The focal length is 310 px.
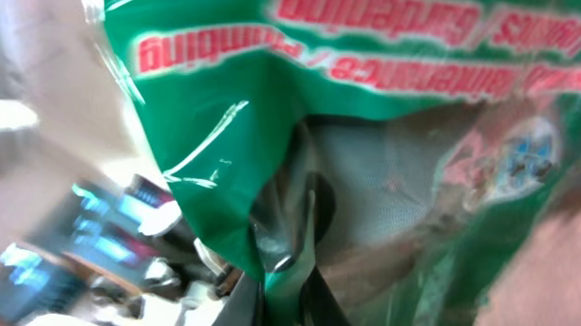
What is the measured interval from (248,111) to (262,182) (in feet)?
0.059

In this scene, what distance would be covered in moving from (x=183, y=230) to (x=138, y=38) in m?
0.344

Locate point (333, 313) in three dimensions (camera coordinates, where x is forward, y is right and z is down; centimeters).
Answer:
(6.2, 0.9, 3.0)

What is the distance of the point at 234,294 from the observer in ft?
0.231

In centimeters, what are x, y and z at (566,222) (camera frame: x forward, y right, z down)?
(30.8, 27.2, 5.9)

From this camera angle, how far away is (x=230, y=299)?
0.221 ft

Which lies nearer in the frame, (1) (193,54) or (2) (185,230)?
(1) (193,54)

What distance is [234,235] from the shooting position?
78mm

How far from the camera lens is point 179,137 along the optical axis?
2.83 inches

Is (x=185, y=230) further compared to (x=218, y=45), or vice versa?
(x=185, y=230)

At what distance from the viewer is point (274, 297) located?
0.072 meters

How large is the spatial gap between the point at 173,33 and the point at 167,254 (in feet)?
1.259

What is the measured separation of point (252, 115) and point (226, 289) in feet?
1.006

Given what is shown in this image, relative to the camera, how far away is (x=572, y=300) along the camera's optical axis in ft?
0.889

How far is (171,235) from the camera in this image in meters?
0.371

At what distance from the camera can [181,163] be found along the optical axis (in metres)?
0.073

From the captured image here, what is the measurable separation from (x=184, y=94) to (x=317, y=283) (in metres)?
0.055

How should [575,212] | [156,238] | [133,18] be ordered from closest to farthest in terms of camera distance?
[133,18] → [575,212] → [156,238]

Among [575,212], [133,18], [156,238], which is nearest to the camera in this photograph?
[133,18]

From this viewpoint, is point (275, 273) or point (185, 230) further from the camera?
point (185, 230)

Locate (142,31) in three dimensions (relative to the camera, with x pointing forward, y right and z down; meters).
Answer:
(0.067, -0.033, -0.029)

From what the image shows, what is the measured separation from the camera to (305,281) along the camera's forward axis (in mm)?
75

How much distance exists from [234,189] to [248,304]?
2.6 cm
